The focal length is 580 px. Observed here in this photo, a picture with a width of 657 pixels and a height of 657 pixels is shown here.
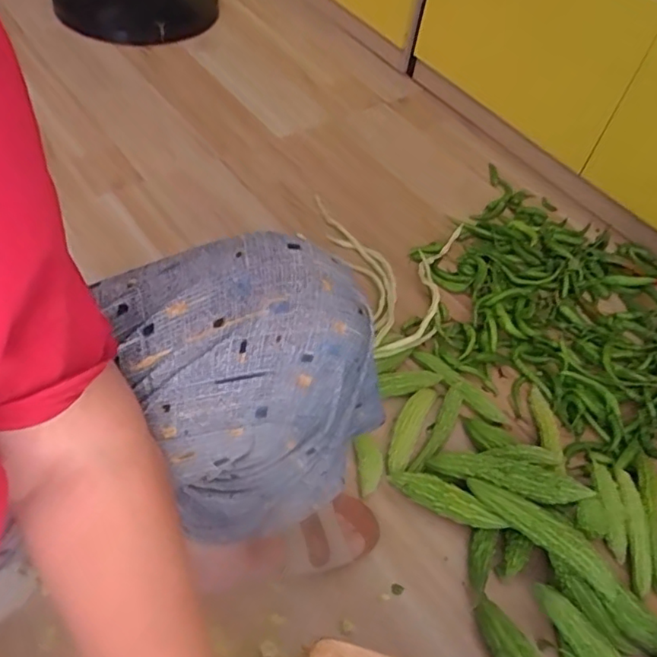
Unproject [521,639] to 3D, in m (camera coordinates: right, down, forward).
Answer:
(0.207, 0.334, 0.624)

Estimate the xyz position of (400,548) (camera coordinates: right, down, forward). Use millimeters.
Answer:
(89, 273, 721)

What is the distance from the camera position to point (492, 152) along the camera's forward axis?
3.907 feet

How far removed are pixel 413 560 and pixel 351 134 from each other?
83.3cm

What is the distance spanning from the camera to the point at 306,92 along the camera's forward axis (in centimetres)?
130.0

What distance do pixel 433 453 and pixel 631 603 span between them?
276 mm

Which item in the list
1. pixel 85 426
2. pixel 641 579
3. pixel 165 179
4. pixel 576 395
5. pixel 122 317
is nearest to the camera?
pixel 85 426

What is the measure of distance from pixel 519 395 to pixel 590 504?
0.718ft

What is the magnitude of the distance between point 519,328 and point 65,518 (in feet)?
2.457

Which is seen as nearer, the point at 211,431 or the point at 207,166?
the point at 211,431

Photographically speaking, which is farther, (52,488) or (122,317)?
(122,317)

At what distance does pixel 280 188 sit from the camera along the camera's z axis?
109.8 centimetres

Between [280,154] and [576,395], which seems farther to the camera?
[280,154]

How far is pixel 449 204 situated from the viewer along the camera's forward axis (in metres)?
1.067

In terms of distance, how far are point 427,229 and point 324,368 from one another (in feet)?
2.389

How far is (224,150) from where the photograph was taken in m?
1.160

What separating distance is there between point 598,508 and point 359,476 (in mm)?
285

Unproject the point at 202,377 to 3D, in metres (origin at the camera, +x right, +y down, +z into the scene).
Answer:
(-0.075, 0.029, 0.348)

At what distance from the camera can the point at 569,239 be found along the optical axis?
41.02 inches

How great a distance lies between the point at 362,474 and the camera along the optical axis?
74.8cm

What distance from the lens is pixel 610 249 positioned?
1.032 m

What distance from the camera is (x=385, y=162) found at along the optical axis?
1135 millimetres

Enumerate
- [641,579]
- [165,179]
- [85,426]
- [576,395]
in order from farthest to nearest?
[165,179] → [576,395] → [641,579] → [85,426]
